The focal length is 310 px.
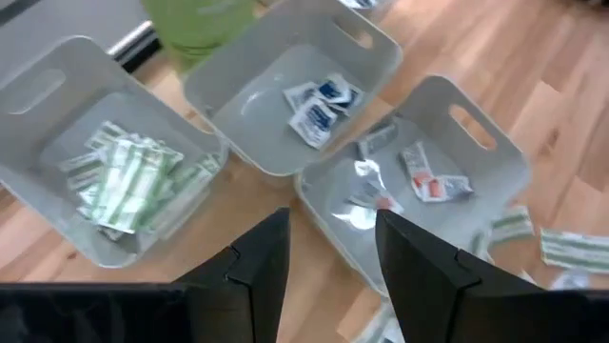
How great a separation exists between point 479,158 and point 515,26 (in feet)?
0.858

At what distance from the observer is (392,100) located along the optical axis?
1.276ft

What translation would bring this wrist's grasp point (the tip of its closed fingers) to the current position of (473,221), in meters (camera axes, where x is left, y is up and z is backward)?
(-0.145, -0.025, -0.174)

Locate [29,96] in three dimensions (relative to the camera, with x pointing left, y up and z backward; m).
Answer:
(0.259, 0.072, -0.286)

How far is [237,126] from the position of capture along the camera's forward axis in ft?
1.165

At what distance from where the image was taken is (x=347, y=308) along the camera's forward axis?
308mm

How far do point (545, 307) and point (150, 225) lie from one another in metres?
0.322

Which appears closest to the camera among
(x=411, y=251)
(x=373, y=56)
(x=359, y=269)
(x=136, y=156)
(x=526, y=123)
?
(x=411, y=251)

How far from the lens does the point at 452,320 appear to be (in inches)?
2.41

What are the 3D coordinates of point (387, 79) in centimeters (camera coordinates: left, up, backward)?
(-8.4, 9.8, -31.9)

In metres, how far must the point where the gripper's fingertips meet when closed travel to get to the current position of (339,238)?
0.223

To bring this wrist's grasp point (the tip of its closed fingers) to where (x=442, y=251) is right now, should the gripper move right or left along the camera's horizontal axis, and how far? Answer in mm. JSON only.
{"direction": "right", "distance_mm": 22}

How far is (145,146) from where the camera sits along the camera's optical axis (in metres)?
0.307

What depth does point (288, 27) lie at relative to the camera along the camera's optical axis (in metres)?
0.362

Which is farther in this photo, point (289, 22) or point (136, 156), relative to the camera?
point (289, 22)

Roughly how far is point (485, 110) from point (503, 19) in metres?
0.165

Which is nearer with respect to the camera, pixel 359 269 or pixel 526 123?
pixel 359 269

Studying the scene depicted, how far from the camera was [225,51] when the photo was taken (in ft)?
0.992

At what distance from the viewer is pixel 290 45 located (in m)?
0.389

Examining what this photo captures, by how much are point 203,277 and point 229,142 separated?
0.210 m

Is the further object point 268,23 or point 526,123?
point 526,123

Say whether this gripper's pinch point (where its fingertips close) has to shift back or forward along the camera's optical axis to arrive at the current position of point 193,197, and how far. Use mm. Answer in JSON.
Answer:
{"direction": "forward", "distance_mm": 144}

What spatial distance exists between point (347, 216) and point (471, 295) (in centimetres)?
28.0

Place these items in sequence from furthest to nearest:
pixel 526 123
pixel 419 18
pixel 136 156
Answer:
pixel 419 18, pixel 526 123, pixel 136 156

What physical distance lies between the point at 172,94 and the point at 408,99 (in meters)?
0.270

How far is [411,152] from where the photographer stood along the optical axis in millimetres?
358

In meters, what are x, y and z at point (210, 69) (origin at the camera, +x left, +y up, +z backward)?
(0.094, 0.103, -0.302)
